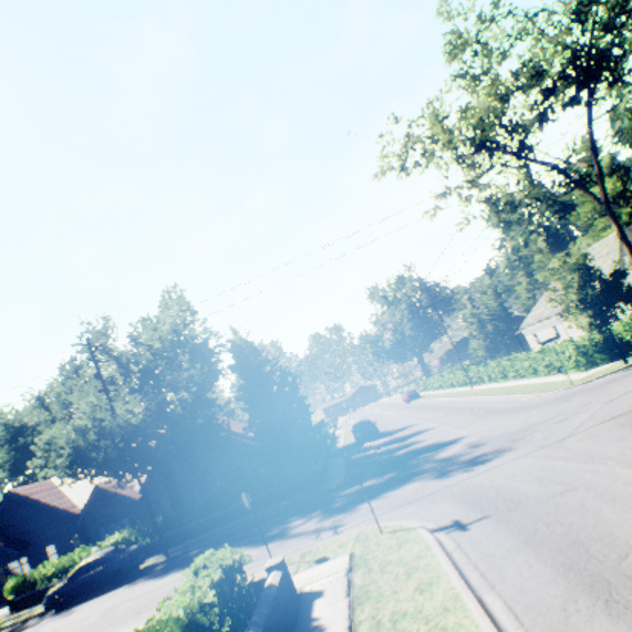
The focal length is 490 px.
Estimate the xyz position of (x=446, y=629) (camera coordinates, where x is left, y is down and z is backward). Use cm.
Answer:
(-188, 459, -691)

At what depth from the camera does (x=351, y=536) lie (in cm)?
1372

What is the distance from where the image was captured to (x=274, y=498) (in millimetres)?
26362

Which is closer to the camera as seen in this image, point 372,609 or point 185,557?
point 372,609

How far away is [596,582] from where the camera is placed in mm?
6853

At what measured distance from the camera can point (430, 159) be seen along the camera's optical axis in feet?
112

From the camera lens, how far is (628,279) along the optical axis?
3713 centimetres

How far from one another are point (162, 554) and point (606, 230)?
239 ft

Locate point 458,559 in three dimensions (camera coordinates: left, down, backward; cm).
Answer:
(-279, 485, -950)

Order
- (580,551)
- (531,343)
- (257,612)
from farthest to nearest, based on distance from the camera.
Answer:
(531,343) → (257,612) → (580,551)

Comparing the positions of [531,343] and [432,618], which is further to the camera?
[531,343]

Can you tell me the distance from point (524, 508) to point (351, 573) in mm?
4105

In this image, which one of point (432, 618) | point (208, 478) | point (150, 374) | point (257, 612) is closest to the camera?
point (432, 618)

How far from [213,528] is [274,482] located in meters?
4.20

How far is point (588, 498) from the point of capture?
9927mm

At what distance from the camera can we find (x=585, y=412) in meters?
17.7

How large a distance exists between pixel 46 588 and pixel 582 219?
78151 millimetres

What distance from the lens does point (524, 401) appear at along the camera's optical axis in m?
26.2

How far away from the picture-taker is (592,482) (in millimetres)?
10663

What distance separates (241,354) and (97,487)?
16211mm

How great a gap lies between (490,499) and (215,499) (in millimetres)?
18801

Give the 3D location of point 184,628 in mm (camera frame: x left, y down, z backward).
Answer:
(1946, 4605, -6776)

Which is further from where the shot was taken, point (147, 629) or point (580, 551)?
point (580, 551)
